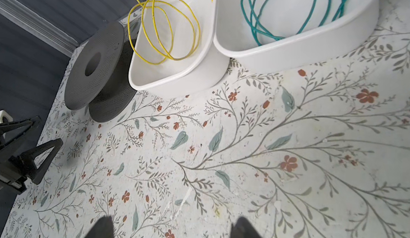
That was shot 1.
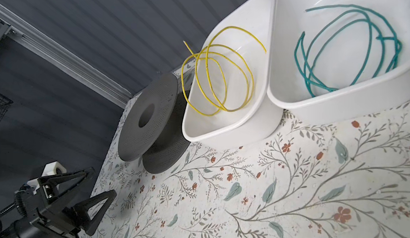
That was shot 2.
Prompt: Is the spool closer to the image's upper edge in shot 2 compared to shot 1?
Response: no

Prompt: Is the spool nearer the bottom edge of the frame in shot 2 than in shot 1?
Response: yes

